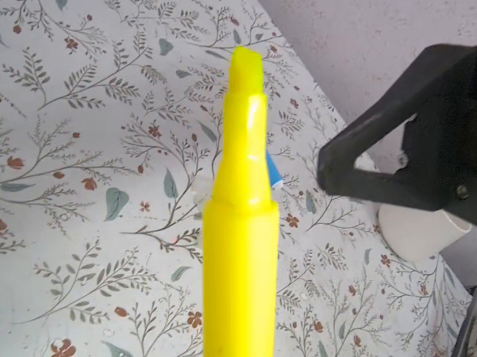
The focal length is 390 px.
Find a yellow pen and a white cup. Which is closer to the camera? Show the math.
Yellow pen: pixel (243, 212), depth ≈ 6.8 cm
White cup: pixel (409, 241), depth ≈ 51.2 cm
Depths: 6.8 < 51.2
Answer: yellow pen
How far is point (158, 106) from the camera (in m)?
0.40
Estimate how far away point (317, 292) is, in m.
0.41
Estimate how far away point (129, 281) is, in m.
0.30
